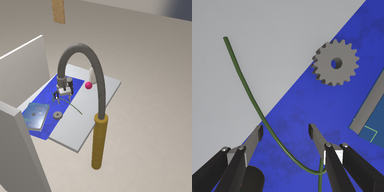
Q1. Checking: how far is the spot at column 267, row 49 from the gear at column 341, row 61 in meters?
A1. The Euclidean distance from the spot at column 267, row 49 to the gear at column 341, row 61 measures 0.103 m.

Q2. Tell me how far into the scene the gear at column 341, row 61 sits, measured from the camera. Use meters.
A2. Measured from the camera, the gear at column 341, row 61 is 0.145 m away.

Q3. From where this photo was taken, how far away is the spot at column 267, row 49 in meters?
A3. The depth at the spot at column 267, row 49 is 0.159 m.

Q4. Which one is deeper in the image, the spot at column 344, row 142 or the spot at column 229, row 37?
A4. Ranking the spot at column 229, row 37 and the spot at column 344, row 142 by depth, the farther comes out as the spot at column 344, row 142.

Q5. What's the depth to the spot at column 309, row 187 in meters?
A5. From the viewpoint of this photo, the spot at column 309, row 187 is 0.195 m away.

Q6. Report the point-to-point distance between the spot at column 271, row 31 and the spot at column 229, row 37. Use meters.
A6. The segment joining the spot at column 271, row 31 and the spot at column 229, row 37 has a length of 0.060 m.

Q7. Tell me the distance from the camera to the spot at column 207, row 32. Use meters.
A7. The distance from the camera to the spot at column 207, row 32 is 0.155 m.

